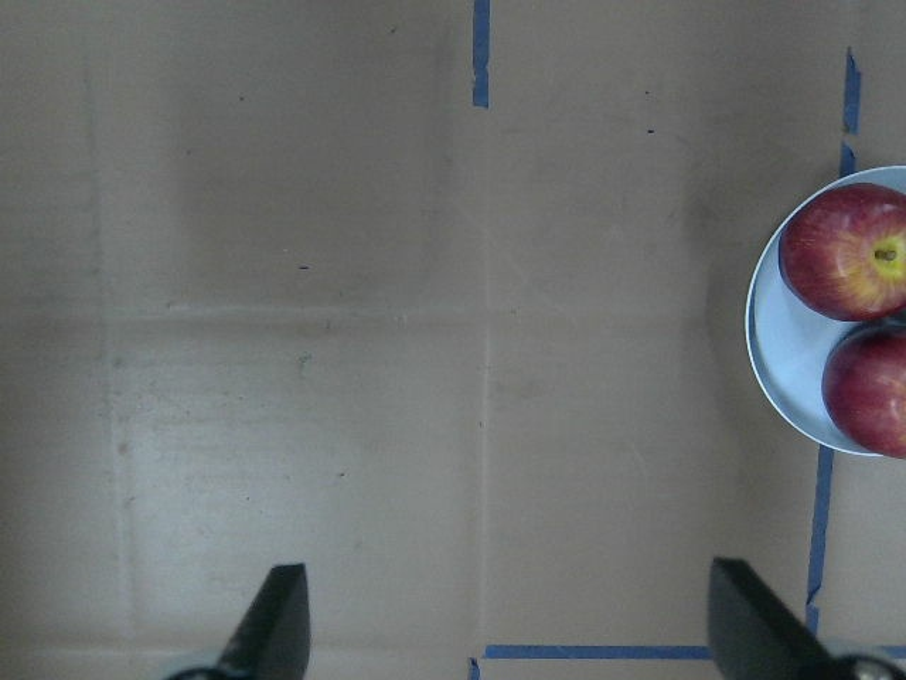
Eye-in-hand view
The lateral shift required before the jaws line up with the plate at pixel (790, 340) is 20cm to the right.
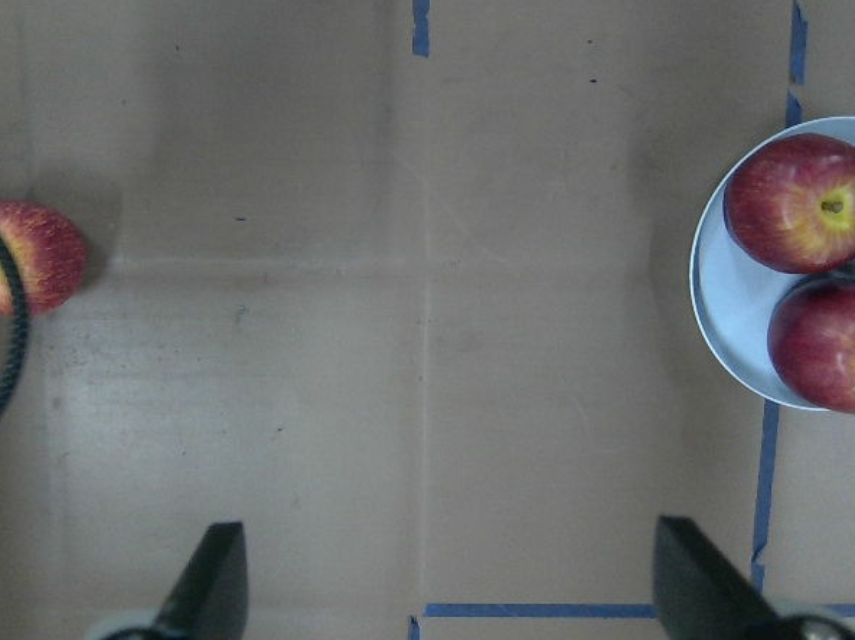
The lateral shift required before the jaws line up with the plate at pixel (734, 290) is 20cm to the right.
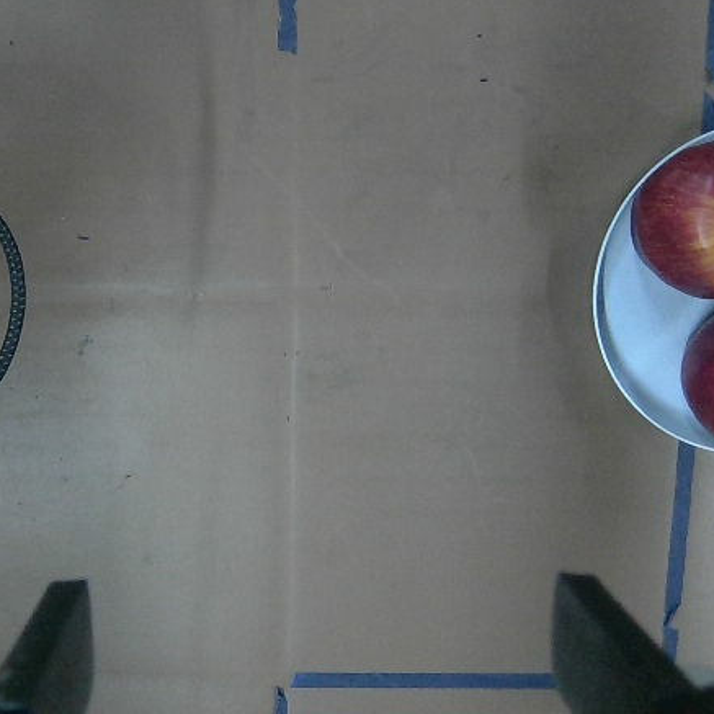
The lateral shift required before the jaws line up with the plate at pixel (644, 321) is 20cm to the right.
